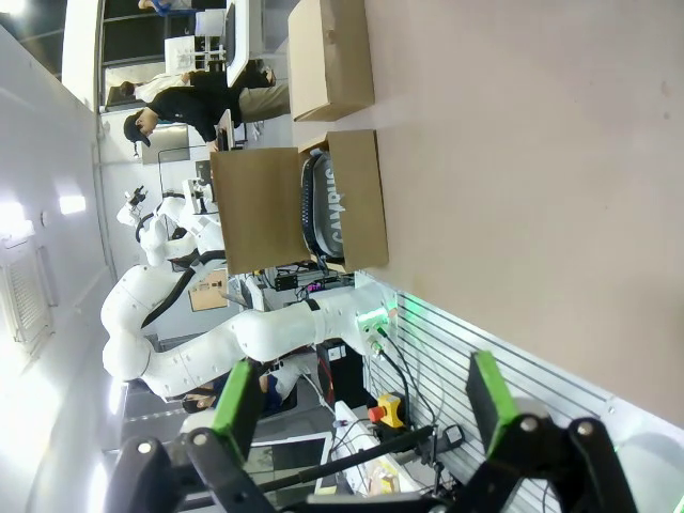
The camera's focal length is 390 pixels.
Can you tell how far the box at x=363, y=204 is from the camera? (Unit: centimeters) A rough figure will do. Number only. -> 67
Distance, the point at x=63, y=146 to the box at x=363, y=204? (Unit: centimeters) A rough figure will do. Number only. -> 450
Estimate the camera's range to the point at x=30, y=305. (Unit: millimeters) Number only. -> 2322
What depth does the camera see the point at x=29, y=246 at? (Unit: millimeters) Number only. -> 2460
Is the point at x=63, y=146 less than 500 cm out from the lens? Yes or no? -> yes
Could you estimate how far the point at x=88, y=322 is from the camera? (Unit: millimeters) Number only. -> 3700
